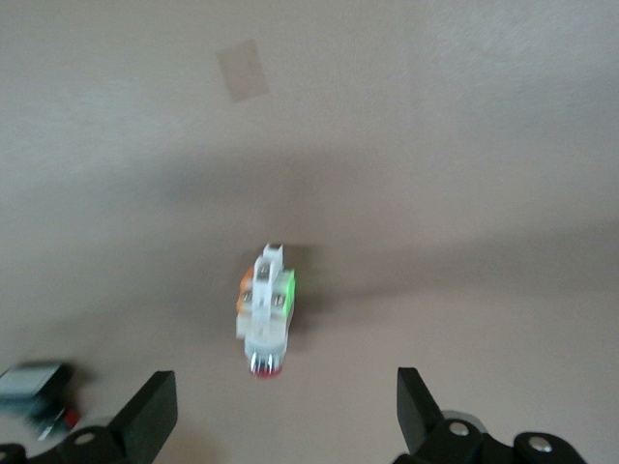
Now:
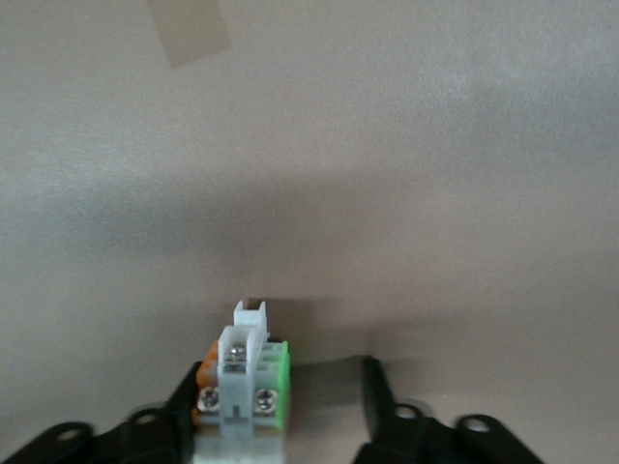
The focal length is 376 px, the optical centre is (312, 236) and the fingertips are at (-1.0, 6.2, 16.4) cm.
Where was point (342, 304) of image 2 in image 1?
[331, 250]
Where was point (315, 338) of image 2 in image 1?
[312, 271]
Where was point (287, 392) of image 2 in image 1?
[291, 298]
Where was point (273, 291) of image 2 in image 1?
[287, 239]
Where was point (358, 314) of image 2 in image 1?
[340, 257]
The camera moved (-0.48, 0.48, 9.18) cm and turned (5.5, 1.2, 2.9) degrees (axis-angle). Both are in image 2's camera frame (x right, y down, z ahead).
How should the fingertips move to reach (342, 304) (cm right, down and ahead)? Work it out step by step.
Match in image 1: (331, 250)
Lens distortion: small
With the camera's turn undone = (331, 250) rotated by (-5.5, -1.2, -2.9) degrees = (325, 286)
Shift in y = 286 - 304 = -18 px
Pixels from centre = 286 - 236 = 50 px
Depth = (focal length * move down - pixels from centre * move ahead) / shift = (376 * 0.48 - 50 * 9.18) / (-18) = (180.48 - 459) / (-18) = -278.52 / (-18) = 15.5 cm
Right of the camera = (x - centre x) * depth / focal length = (342 - 312) * 15.5 / 376 = 1.2 cm
Down from the camera = (y - centre y) * depth / focal length = (304 - 236) * 15.5 / 376 = 2.8 cm
Offset = (right, down, depth) - fingertips = (1.2, 2.8, 15.5) - (-1.0, 6.2, 16.4) = (2.2, -3.4, -0.9) cm
Would the fingertips close on that exact spot? no
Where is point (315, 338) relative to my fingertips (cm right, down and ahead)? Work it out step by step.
Match in image 1: (312, 271)
Lens distortion: small
With the camera's turn undone = (312, 271) rotated by (-5.5, -1.2, -2.9) degrees = (307, 308)
Shift in y = 308 - 338 = -30 px
Pixels from centre = 308 - 236 = 72 px
Depth = (focal length * move down - pixels from centre * move ahead) / shift = (376 * 0.48 - 72 * 9.18) / (-30) = (180.48 - 660.96) / (-30) = -480.48 / (-30) = 16.0 cm
Right of the camera = (x - centre x) * depth / focal length = (315 - 312) * 16.0 / 376 = 0.1 cm
Down from the camera = (y - centre y) * depth / focal length = (338 - 236) * 16.0 / 376 = 4.3 cm
Offset = (right, down, depth) - fingertips = (0.1, 4.3, 16.0) - (-1.0, 6.2, 16.4) = (1.1, -1.9, -0.4) cm
Would the fingertips close on that exact spot? no
